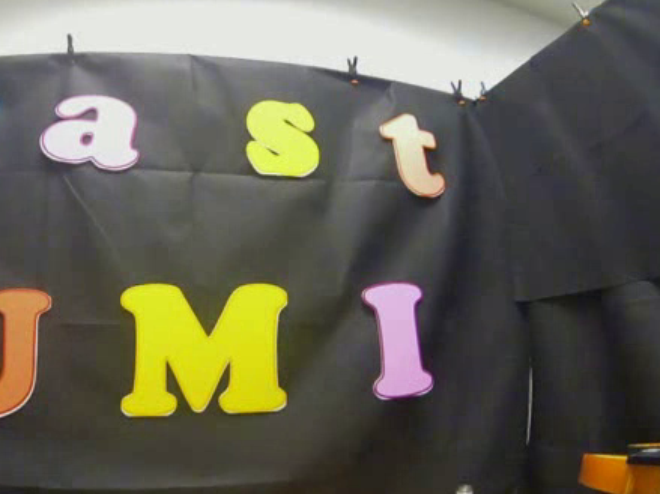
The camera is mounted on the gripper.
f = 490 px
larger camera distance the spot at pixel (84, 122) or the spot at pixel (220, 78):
the spot at pixel (220, 78)
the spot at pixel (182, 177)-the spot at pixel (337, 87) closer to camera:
the spot at pixel (182, 177)
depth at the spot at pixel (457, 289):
117.6 cm
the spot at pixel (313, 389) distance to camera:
96.0 cm
